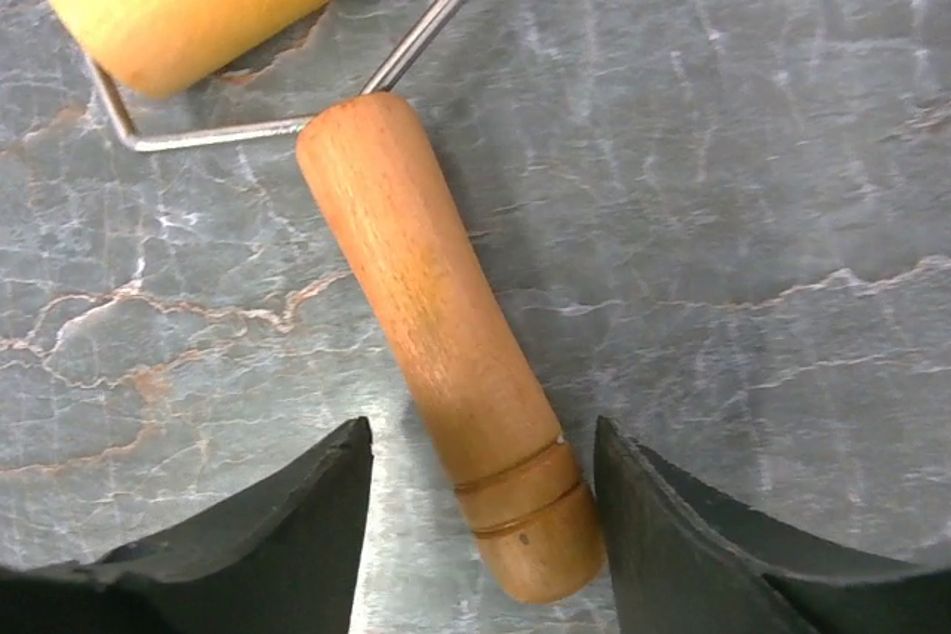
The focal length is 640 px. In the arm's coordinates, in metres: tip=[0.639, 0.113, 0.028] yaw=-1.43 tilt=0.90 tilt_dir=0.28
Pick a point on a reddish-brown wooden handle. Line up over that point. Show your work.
Reddish-brown wooden handle: at (449, 334)
Where the gripper would land: (483, 431)
Error right in the image ≈ -0.006 m
Error up in the image ≈ 0.022 m
Image right, in the arm's axes = (cos(yaw), sin(yaw)) = (cos(-1.43), sin(-1.43)) = (0.140, -0.990)
Image up, in the arm's axes = (-sin(yaw), cos(yaw)) = (0.990, 0.140)
Move = error right × image right + error up × image up = -0.006 × (0.140, -0.990) + 0.022 × (0.990, 0.140) = (0.021, 0.009) m
Goal = tip + move = (0.639, 0.113) + (0.021, 0.009) = (0.660, 0.122) m
Distance to move = √(0.021² + 0.009²) = 0.023 m
Already lined up (within 0.02 m)? 0.023 ≥ 0.02, so no
